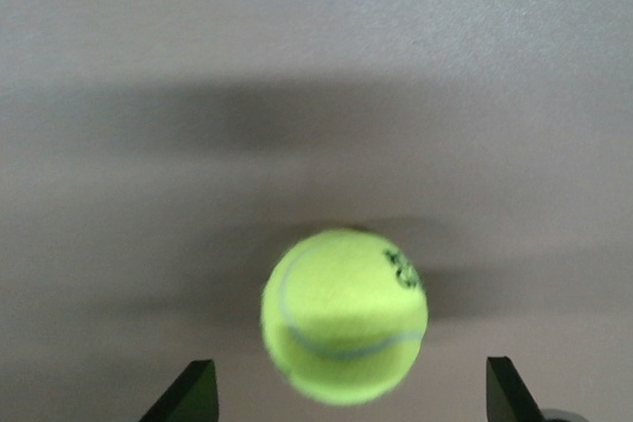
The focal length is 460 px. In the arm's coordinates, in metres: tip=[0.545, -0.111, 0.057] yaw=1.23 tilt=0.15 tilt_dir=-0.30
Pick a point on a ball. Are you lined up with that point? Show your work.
Ball: pixel (345, 304)
Spot straight below the gripper: (353, 357)
Offset right in the image ≈ -0.003 m
Offset up in the image ≈ 0.020 m
Image right, in the arm's axes = (cos(yaw), sin(yaw)) = (cos(1.23), sin(1.23)) = (0.334, 0.942)
Image up, in the arm's axes = (-sin(yaw), cos(yaw)) = (-0.942, 0.334)
Move = offset right × image right + offset up × image up = -0.003 × (0.334, 0.942) + 0.020 × (-0.942, 0.334) = (-0.020, 0.004) m
Goal = tip + move = (0.545, -0.111) + (-0.020, 0.004) = (0.525, -0.107) m
Distance to move = √((-0.020)² + 0.004²) = 0.02040 m
Lined up (within 0.02 m)? 0.02040 ≥ 0.02, so no
